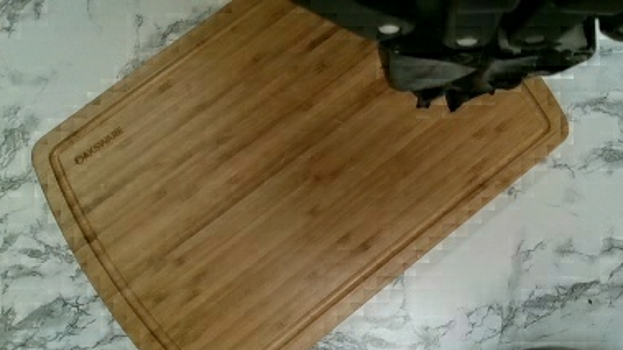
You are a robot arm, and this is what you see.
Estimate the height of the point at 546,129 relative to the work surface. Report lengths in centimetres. 1.7 cm.
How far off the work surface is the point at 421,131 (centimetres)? 1.5 cm.
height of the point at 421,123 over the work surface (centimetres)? 1.5 cm.
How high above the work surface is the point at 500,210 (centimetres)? 0.0 cm.
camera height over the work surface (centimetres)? 44.8 cm.
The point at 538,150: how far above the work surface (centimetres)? 1.6 cm.
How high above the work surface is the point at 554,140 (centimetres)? 1.7 cm.
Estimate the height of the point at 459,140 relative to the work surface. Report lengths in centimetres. 1.7 cm.
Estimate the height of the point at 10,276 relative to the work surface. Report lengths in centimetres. 0.0 cm.
